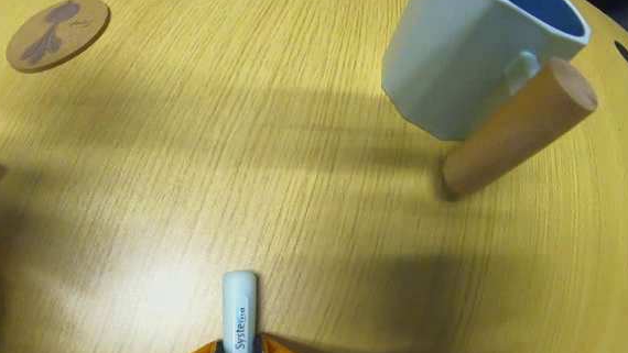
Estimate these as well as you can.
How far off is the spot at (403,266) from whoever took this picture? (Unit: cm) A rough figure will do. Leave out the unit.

16

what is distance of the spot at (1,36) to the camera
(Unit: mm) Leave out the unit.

179

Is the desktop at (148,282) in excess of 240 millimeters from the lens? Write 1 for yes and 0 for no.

0

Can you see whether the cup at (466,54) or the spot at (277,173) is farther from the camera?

spot at (277,173)

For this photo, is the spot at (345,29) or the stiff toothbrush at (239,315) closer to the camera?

stiff toothbrush at (239,315)

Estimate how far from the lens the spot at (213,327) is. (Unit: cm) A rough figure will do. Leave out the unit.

13

